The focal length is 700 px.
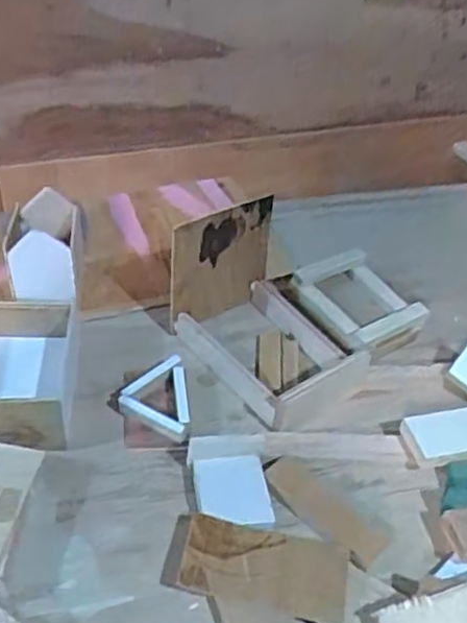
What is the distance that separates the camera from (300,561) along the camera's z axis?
563 mm

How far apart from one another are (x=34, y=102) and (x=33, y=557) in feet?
2.763

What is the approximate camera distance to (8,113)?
1.174 m

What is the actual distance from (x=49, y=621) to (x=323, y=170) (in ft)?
3.786

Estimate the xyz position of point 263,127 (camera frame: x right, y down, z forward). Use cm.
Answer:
(5.6, -35.0, 136.5)

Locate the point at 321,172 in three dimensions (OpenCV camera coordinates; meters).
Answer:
(0.183, -0.288, 1.491)

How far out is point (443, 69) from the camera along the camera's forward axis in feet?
4.839

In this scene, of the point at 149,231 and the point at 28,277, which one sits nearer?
the point at 28,277

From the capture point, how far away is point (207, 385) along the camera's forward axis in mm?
725

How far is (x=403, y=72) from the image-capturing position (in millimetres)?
1464

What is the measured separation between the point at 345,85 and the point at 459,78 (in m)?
0.270

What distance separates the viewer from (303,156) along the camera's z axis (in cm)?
143.3

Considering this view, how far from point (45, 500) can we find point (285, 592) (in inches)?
8.65

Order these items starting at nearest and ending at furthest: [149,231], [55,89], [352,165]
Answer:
[149,231] < [55,89] < [352,165]

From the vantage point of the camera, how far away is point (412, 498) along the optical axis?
63.6 centimetres

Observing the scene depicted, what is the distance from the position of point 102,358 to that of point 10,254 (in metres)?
0.153

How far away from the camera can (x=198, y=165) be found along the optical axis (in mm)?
1346

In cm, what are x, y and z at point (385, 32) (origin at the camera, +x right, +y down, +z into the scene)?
(28.5, -52.5, 137.4)

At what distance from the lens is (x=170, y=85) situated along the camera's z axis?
4.152ft

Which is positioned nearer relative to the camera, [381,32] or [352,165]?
[381,32]

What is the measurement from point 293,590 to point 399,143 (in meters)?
1.176

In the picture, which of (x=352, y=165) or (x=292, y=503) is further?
(x=352, y=165)

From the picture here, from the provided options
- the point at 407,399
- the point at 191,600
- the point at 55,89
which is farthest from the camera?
the point at 55,89
